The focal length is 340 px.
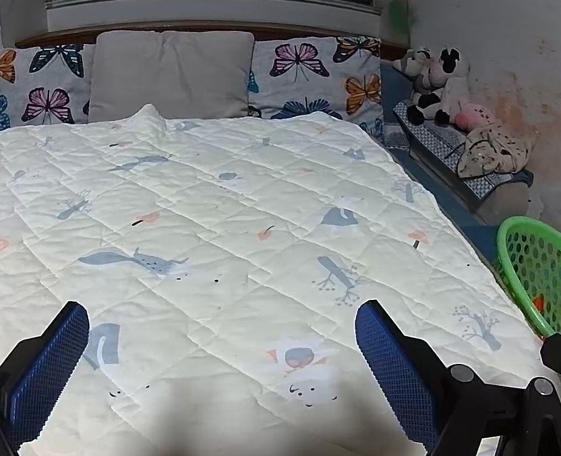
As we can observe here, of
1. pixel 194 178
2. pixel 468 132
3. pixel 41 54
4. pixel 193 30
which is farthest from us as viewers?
pixel 193 30

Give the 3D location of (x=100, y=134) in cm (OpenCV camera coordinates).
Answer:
(-30.6, -16.1, 50.8)

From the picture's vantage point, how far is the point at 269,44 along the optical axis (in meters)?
1.12

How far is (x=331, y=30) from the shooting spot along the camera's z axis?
70.90 inches

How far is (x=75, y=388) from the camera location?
0.18m

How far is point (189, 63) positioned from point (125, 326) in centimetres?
106.6

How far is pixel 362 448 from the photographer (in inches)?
7.32

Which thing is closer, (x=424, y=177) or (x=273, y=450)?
(x=273, y=450)

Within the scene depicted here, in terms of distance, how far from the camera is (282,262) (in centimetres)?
31.9

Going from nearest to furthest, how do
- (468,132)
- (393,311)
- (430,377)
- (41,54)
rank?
(430,377), (393,311), (41,54), (468,132)

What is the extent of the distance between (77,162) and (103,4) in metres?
1.70

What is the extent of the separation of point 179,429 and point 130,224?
22.5 centimetres

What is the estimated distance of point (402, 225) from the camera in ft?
1.29

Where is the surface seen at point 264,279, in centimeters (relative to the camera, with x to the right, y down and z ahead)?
(-1.4, 4.6, 29.9)

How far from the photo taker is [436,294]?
308 mm

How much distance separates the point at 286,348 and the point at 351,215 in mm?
203

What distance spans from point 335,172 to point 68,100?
3.425 ft

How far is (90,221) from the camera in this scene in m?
0.33

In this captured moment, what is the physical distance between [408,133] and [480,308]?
4.106 feet

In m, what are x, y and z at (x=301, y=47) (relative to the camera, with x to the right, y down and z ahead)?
(0.102, -0.665, 1.138)

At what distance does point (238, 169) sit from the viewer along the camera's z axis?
1.500 feet

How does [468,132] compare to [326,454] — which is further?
[468,132]

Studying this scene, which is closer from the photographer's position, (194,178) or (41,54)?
(194,178)
